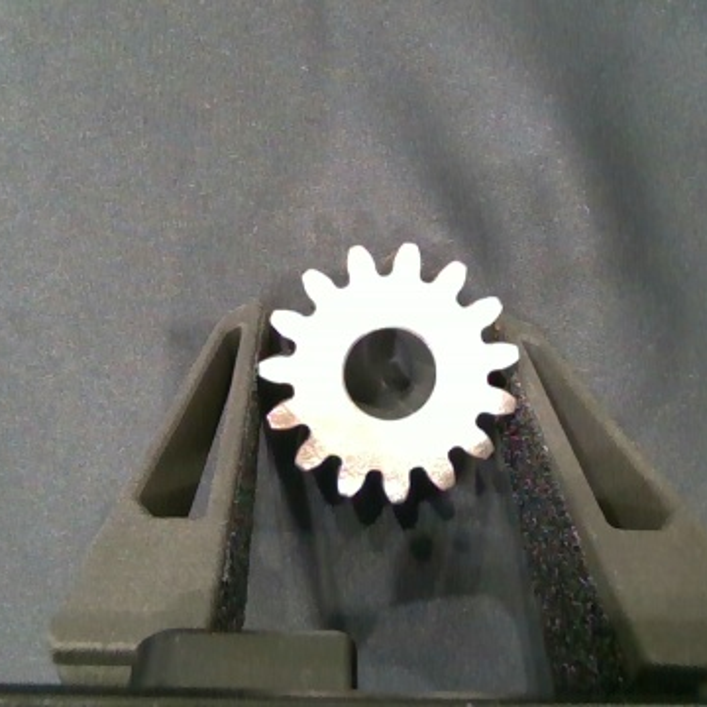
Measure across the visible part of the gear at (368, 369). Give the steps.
True size ≈ 3.7 cm
Edges: (262, 361), (485, 379)
Apparent size = sqrt((485 - 262)^2 + (379 - 361)^2) = 224 px
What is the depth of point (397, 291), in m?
0.10
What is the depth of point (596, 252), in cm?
12.1
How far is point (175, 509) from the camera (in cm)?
8.6
